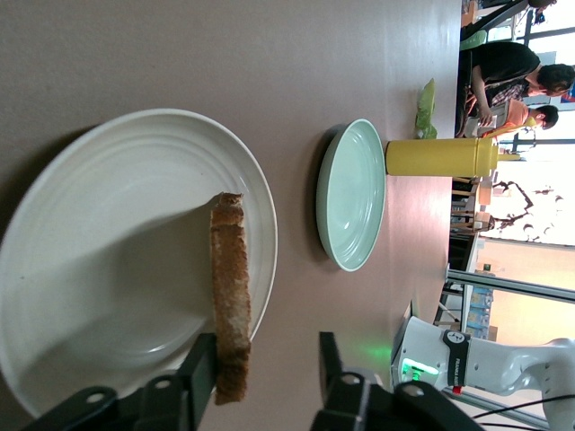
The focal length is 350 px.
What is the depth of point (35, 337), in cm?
16.9
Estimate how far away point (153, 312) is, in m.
0.230
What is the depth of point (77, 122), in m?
0.187
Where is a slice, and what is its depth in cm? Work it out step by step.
Location: (231, 287)
Opposite edges: (227, 193), (234, 401)
Size in pixels = √((234 - 227)² + (401 - 193)²) = 208 px
Actual size ≈ 9.7 cm
Distance from the camera = focal length × actual size / size in pixels = 350 × 9.7 / 208 = 16.3 cm
